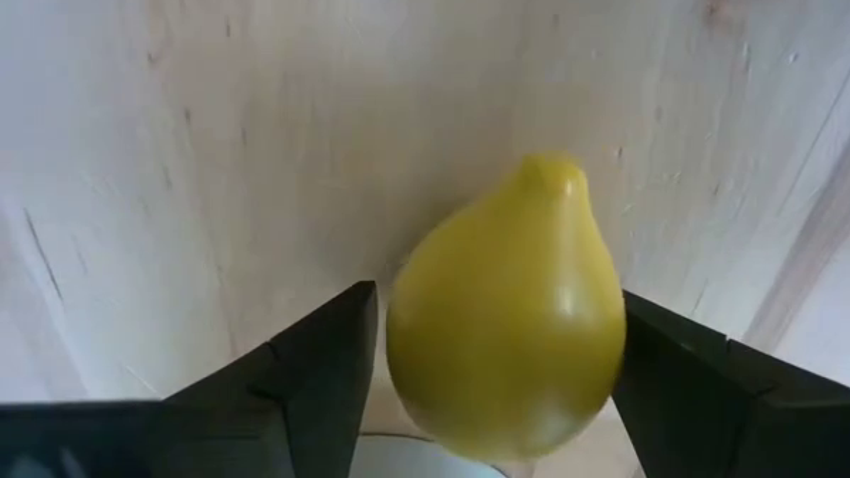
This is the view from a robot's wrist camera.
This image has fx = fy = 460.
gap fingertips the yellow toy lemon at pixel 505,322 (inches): 1.3
